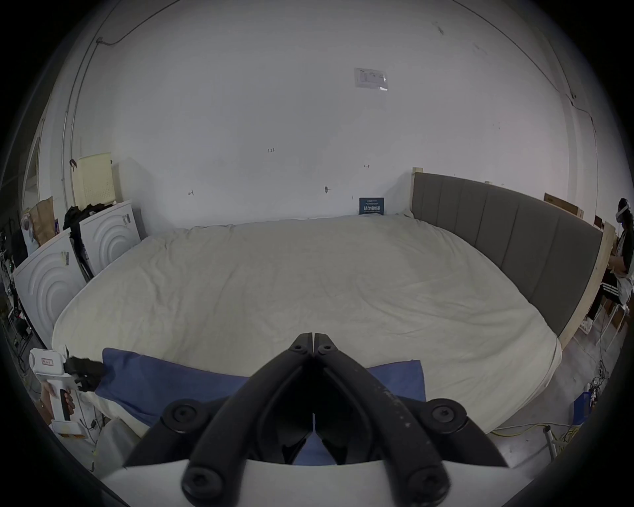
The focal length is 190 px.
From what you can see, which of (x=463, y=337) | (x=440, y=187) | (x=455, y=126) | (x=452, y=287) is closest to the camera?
(x=463, y=337)

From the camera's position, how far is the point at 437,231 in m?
0.79

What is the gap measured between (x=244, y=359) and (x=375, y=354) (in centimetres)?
25.3

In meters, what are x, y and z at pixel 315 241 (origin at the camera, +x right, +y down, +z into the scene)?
(-0.009, -0.054, 0.802)

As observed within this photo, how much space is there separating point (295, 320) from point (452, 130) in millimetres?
1618

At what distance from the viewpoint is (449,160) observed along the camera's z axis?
107.0 cm

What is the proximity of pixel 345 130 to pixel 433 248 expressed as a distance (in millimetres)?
880

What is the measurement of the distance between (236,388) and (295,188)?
1.12 m

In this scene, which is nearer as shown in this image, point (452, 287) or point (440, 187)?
point (452, 287)

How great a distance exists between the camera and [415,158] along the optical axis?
3.547 feet

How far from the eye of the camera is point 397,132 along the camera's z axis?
100.4cm

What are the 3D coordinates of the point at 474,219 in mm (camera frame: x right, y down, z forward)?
(625, -135, 564)

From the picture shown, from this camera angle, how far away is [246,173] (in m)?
1.09

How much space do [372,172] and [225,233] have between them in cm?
99.2

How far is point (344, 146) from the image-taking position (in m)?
1.05

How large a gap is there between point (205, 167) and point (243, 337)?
120.3cm

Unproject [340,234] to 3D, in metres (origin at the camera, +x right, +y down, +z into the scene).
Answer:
(0.109, -0.091, 0.863)

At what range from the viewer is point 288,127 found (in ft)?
3.24

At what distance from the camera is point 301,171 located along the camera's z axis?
3.653ft

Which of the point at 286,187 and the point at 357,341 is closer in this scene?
the point at 357,341

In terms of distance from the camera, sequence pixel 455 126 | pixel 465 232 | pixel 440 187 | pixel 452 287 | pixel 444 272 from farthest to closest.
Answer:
pixel 455 126 → pixel 440 187 → pixel 465 232 → pixel 444 272 → pixel 452 287

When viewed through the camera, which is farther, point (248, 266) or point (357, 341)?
point (248, 266)

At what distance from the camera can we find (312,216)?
1.24 meters
